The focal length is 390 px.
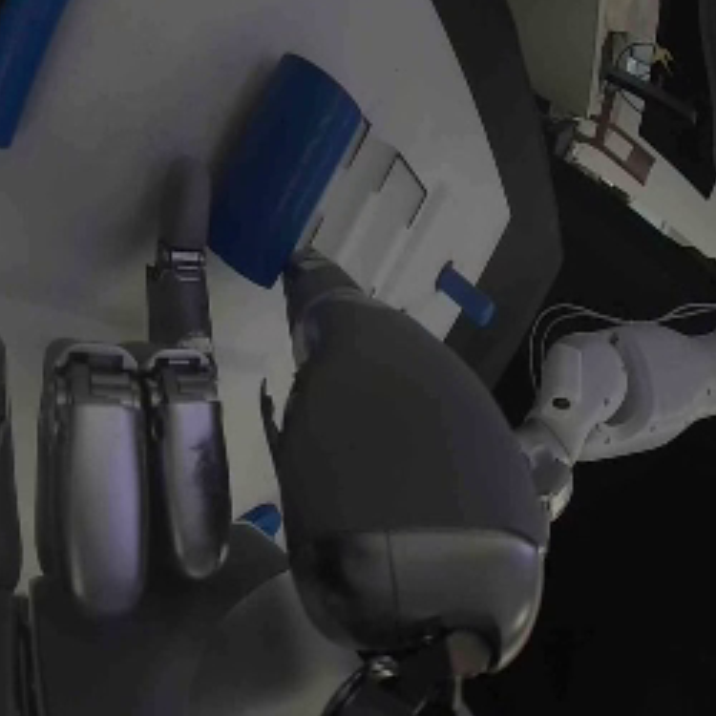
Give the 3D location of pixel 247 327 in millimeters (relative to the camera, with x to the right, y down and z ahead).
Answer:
(-51, -11, 174)

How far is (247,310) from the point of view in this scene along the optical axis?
0.169 m

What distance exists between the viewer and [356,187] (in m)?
0.162

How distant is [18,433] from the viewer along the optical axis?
0.107 m

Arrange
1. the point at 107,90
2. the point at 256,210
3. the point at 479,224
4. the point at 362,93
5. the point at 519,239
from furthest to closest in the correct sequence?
the point at 519,239 > the point at 479,224 > the point at 362,93 > the point at 256,210 > the point at 107,90

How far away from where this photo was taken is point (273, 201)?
114mm

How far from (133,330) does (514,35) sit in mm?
280

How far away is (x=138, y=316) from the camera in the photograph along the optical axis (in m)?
0.126

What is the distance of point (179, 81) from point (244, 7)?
3.0cm

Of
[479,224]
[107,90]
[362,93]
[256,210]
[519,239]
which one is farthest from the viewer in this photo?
[519,239]

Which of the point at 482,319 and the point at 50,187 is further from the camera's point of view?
the point at 482,319

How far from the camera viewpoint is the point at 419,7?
0.506 ft

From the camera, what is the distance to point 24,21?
0.048 m

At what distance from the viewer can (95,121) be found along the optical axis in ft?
0.271

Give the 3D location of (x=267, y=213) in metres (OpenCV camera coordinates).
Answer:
(-0.027, -0.036, 0.114)

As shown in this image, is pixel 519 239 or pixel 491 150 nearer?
pixel 491 150

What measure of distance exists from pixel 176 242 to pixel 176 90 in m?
0.041

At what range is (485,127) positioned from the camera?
0.815 ft

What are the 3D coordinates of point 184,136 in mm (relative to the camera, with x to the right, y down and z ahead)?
(-53, -58, 107)

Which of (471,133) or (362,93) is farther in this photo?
(471,133)

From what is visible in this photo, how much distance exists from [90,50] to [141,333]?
0.282ft

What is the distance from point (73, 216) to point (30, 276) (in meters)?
0.022

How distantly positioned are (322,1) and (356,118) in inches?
1.66
